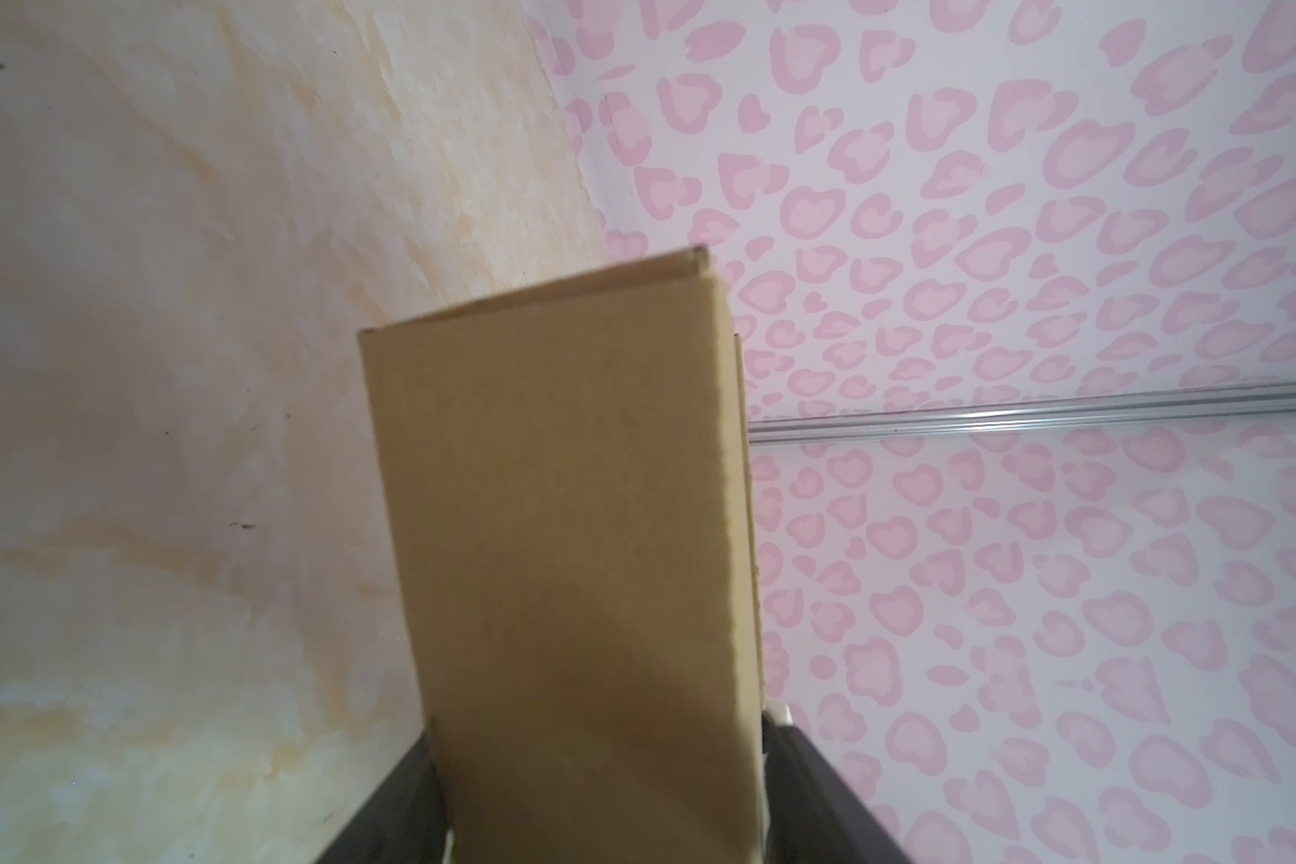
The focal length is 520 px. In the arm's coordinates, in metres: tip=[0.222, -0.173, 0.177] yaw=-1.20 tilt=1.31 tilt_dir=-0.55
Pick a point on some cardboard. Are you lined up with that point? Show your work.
Cardboard: at (559, 399)
Where the gripper would land, going straight down: (24, 688)
Gap right in the image ≈ -0.035 m (measured in the arm's xy plane; from this camera angle, the point appears right of the landing spot)
Gap up in the image ≈ 0.053 m
Image right, in the arm's axes = (cos(yaw), sin(yaw)) = (cos(-1.20), sin(-1.20)) = (0.362, -0.932)
Image up, in the arm's axes = (-sin(yaw), cos(yaw)) = (0.932, 0.362)
Move = gap right × image right + gap up × image up = -0.035 × (0.362, -0.932) + 0.053 × (0.932, 0.362) = (0.037, 0.052) m
Target = tip + move = (0.222, -0.173) + (0.037, 0.052) = (0.259, -0.121) m
Distance to move = √(0.037² + 0.052²) = 0.064 m
Lined up (within 0.02 m)? 0.064 ≥ 0.02, so no
